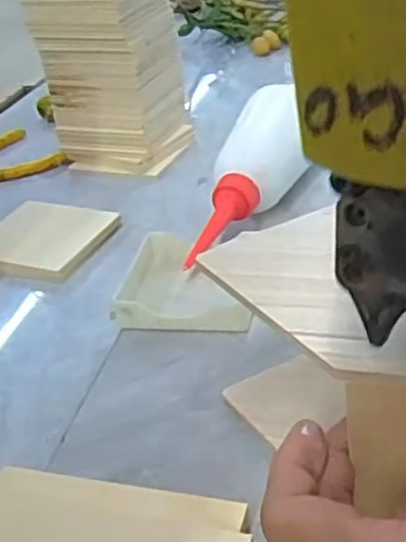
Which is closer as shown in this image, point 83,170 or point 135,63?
point 135,63

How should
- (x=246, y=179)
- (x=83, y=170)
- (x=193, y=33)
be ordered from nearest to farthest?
(x=246, y=179)
(x=83, y=170)
(x=193, y=33)

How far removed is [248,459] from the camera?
304 millimetres

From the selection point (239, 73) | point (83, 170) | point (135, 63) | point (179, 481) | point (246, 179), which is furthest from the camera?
point (239, 73)

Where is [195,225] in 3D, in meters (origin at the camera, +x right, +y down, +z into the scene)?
(-0.005, -0.033, 0.498)

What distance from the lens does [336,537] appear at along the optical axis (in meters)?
0.19

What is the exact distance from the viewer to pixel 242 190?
0.45 metres

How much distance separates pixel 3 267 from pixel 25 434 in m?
0.15

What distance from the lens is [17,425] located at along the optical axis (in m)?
0.36

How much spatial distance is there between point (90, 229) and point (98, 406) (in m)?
0.17

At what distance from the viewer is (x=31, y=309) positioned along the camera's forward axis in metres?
0.43

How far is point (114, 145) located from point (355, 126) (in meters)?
0.42

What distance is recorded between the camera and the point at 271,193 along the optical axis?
0.46 meters

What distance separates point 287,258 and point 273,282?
0.02 m

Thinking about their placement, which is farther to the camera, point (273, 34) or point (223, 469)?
point (273, 34)

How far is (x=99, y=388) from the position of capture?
358mm

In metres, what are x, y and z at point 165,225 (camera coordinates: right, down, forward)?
(-0.026, -0.032, 0.504)

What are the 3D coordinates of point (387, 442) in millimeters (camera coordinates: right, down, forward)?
(63, 59, 238)

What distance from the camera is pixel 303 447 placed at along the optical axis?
0.766 ft

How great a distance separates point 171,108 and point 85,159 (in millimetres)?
82

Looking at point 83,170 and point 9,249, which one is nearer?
point 9,249

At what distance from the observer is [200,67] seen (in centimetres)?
76.6

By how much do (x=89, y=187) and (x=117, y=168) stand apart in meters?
0.03
